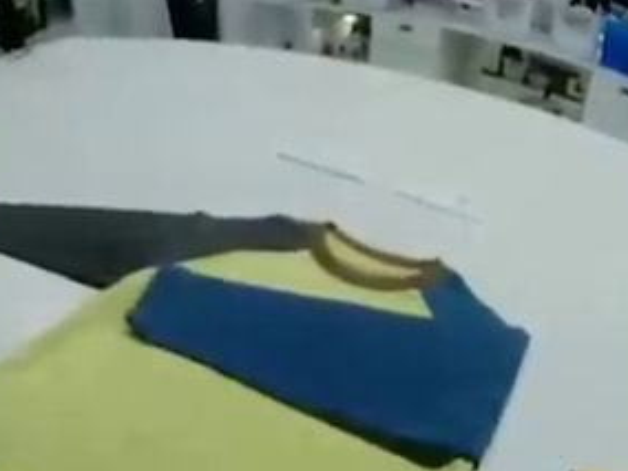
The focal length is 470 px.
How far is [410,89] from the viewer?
1000 mm

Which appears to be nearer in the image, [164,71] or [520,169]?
[520,169]

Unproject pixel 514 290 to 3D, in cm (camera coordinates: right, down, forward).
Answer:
(19.7, 5.1, 42.9)

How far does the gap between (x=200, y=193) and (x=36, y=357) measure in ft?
0.947

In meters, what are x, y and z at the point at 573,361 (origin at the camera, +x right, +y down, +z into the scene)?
(0.227, 0.103, 0.351)

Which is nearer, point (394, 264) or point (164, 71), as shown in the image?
point (394, 264)

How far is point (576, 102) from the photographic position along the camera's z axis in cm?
376.1

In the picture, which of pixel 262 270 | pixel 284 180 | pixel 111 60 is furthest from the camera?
pixel 111 60

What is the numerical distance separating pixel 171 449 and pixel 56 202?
39.9cm

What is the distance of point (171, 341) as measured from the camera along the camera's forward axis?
1.144 feet

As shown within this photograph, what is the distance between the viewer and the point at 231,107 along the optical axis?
0.836 metres

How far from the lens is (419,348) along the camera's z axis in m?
0.355

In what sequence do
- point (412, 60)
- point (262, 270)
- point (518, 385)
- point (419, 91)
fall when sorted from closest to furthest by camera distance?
point (518, 385) → point (262, 270) → point (419, 91) → point (412, 60)

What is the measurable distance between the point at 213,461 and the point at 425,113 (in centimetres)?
75.5

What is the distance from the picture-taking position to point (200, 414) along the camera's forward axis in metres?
0.296

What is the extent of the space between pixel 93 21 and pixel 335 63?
1.445m

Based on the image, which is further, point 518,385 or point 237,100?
point 237,100

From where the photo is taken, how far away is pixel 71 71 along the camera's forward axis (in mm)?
1163

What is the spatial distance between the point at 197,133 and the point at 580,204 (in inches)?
23.19

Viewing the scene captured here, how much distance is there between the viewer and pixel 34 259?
1.415 ft

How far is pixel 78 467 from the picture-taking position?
0.817 feet

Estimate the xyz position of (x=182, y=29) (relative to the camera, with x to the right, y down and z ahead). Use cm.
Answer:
(-77.5, -126.6, 258.2)

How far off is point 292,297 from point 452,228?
0.216m
